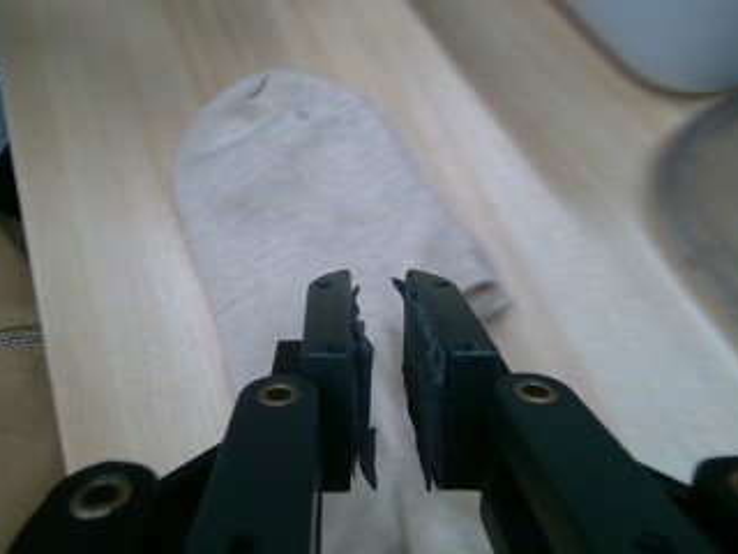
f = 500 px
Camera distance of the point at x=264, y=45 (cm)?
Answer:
20.5
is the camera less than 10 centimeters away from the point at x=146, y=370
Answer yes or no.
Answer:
No
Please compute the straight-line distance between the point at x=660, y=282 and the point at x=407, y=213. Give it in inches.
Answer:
3.1
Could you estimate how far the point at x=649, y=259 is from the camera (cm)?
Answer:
15.7
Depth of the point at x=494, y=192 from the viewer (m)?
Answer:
0.170
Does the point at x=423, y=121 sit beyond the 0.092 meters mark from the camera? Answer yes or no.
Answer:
Yes
